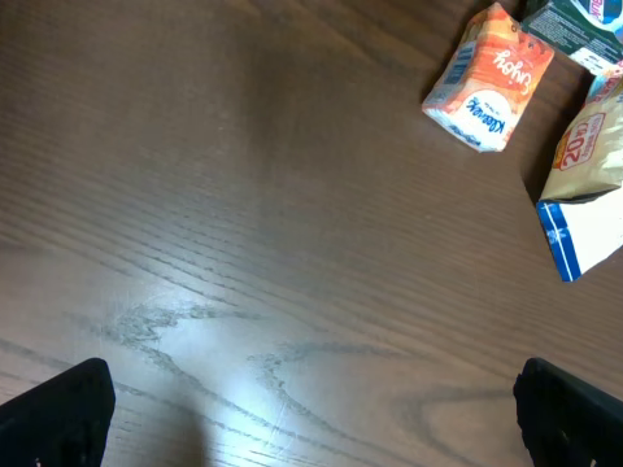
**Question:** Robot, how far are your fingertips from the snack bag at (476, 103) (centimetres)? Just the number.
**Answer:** 21.3

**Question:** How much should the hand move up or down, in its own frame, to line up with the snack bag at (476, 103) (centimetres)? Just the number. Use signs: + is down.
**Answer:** -3.3

